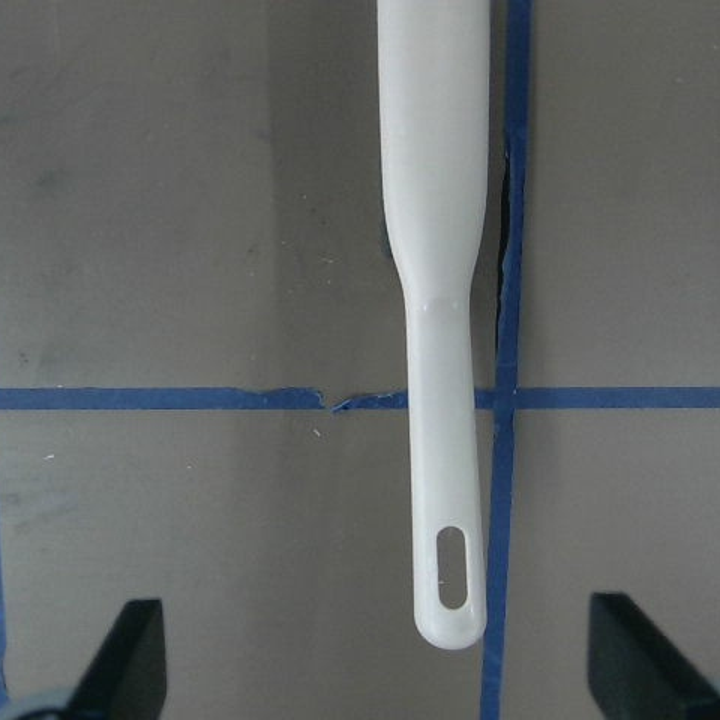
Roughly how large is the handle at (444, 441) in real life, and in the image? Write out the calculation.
True span ~ 12.2 cm
Edge pixels: (440, 298), (451, 649)
Span in the image = sqrt((451 - 440)**2 + (649 - 298)**2) = 351 px
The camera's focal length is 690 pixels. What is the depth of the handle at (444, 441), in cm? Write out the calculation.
Distance from the camera = focal length * true span / span in the image = 690 * 12.2 / 351 = 24.0 cm
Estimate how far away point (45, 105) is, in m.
0.293
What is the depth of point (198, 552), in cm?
32.6
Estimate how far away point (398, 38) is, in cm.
24.1
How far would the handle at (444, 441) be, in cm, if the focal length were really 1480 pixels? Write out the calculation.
Distance from the camera = focal length * true span / span in the image = 1480 * 12.2 / 351 = 51.4 cm
